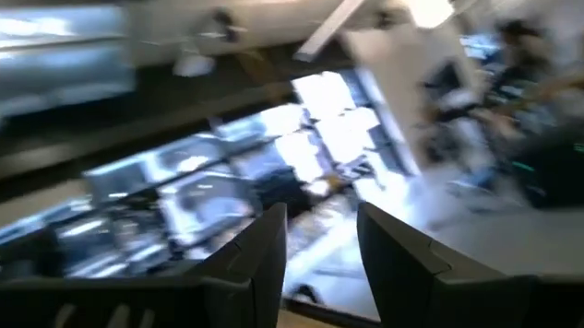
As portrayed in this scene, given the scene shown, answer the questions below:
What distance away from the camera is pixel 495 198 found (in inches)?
116.29

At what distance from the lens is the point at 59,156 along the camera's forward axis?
9.618 feet

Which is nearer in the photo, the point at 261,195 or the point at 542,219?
the point at 542,219

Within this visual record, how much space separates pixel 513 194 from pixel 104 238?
413.4 cm

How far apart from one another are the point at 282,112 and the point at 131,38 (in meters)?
1.998

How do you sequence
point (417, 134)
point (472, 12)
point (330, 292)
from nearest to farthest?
point (330, 292)
point (472, 12)
point (417, 134)

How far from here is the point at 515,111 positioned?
2601mm

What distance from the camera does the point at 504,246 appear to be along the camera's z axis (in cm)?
210.4

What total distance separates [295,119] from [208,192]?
1.540 meters

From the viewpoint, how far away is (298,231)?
4.110 metres

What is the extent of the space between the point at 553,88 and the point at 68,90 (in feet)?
13.603

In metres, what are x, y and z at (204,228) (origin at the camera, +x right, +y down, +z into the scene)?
(-1.035, 0.769, 3.537)

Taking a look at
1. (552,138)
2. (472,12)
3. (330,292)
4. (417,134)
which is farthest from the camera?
(417,134)

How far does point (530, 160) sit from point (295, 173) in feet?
8.288

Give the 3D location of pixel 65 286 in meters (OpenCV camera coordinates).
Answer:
(-0.026, 0.014, 0.035)

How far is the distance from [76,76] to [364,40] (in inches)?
148.77

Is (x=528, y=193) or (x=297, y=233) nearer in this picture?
(x=528, y=193)

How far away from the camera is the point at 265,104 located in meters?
4.020

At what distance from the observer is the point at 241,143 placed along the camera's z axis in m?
3.847

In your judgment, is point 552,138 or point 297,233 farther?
point 297,233

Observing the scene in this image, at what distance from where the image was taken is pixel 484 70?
11.004ft

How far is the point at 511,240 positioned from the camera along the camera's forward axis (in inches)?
84.09

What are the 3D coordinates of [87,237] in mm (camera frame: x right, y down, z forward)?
(-2099, 752, 3061)
